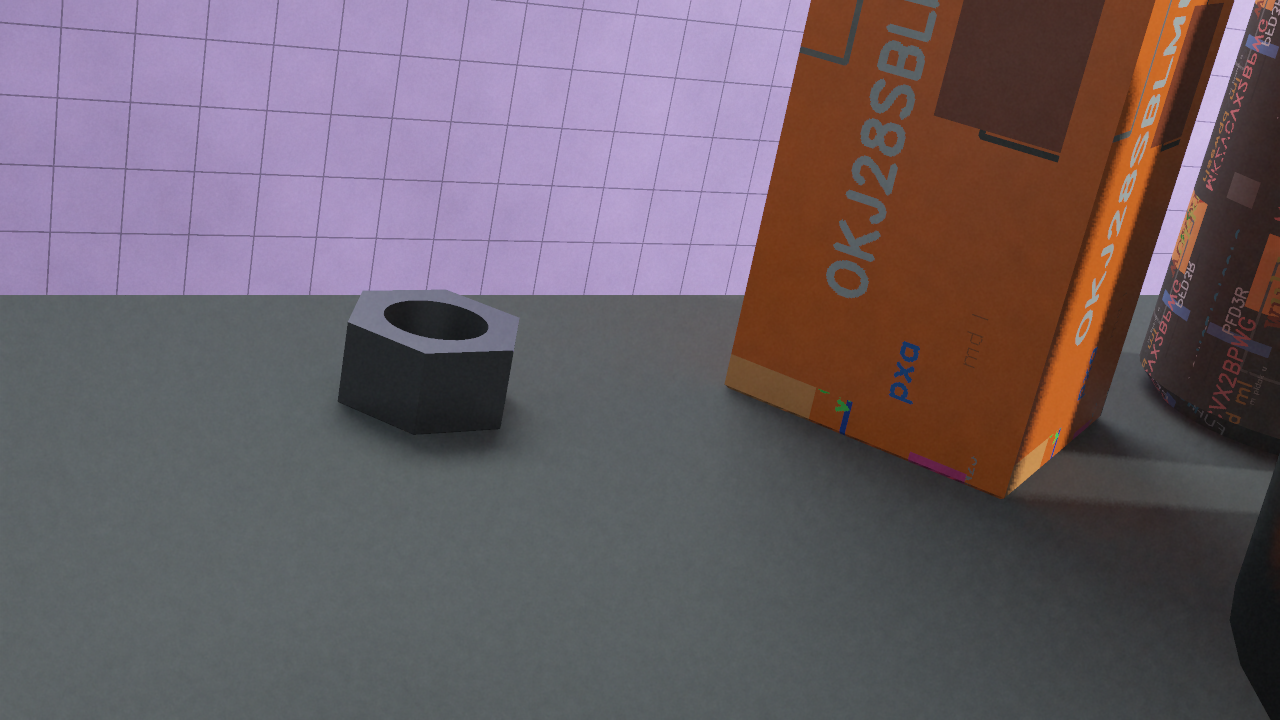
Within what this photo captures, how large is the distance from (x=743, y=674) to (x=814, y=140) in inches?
5.06

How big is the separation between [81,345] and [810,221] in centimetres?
15.0

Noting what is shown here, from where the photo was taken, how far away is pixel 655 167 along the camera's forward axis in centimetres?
77.6

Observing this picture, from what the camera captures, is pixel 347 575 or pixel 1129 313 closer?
pixel 347 575

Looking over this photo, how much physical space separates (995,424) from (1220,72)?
710mm

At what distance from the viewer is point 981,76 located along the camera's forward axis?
11.93 inches

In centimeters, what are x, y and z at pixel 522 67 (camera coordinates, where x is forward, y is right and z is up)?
(71.9, -5.4, 13.5)

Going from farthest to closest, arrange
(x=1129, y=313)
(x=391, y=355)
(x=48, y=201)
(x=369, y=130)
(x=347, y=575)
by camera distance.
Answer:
(x=369, y=130)
(x=48, y=201)
(x=1129, y=313)
(x=391, y=355)
(x=347, y=575)

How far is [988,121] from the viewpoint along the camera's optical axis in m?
0.304

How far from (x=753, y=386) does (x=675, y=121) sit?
1.455 feet

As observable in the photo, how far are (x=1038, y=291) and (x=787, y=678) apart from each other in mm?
106

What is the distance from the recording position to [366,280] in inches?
28.57

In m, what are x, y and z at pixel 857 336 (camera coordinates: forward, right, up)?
(0.329, 0.046, 0.005)

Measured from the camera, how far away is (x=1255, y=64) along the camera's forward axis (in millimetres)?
367

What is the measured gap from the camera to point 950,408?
1.054 feet

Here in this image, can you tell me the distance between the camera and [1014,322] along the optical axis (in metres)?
0.310

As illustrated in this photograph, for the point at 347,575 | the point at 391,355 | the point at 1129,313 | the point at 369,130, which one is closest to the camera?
the point at 347,575

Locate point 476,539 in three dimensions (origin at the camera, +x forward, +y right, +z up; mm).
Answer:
(263, -28, -30)

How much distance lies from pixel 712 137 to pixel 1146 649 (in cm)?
54.1

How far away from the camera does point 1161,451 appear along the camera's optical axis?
1.195 feet

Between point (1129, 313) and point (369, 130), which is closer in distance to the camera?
point (1129, 313)

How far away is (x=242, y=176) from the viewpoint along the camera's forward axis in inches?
26.65
